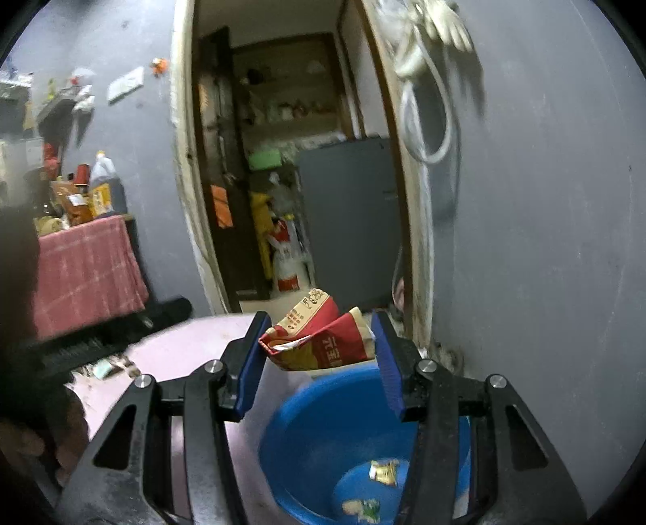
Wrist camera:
- For this image, determine the depth of point (205,205). Use inches. Leave out the unit.
= 29.7
- Which sits in front relative to the camera, the bucket at (298,436) or point (342,154)?
= bucket at (298,436)
- How far away from the viewer does point (458,72) sit in inches? Leave out the unit.
= 18.3
- Need depth of point (330,220) from the camera. Use inches. Leave out the unit.
= 43.1
- Nearer to camera: point (313,170), or point (521,165)?
= point (521,165)
- Measure the straight-line distance from the bucket at (298,436) to point (205,205). Use inches. Leave out the unit.
= 28.3
- Estimate depth: point (262,250). Use inches. Leave out the unit.
= 66.0
